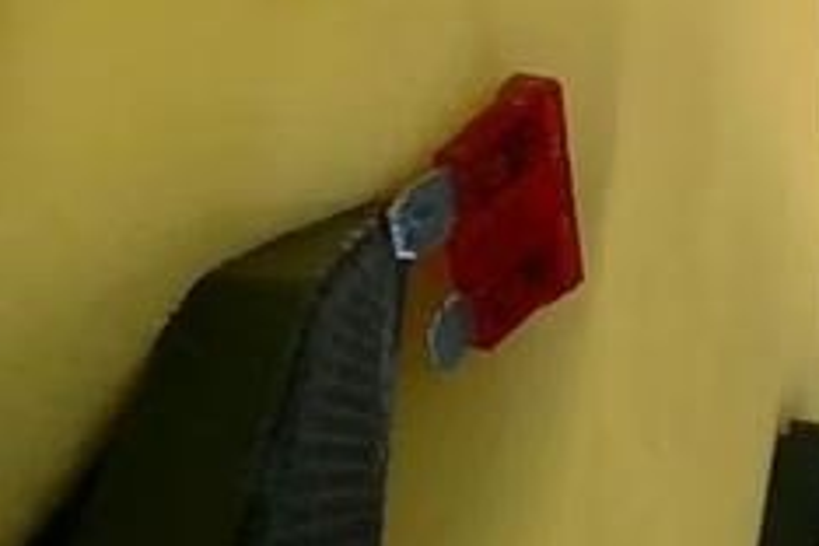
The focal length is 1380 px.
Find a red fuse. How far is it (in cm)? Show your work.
Pixel: (498, 194)
Endpoints: (471, 122), (498, 344)
Apparent size = √((498 − 471)² + (344 − 122)²) = 224 px
True size ≈ 1.7 cm
Depth = focal length × true size ÷ apparent size = 1380 × 1.7 ÷ 224 = 10.5 cm
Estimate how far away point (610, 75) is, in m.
0.14
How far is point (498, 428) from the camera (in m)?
0.11
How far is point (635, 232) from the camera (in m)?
0.15
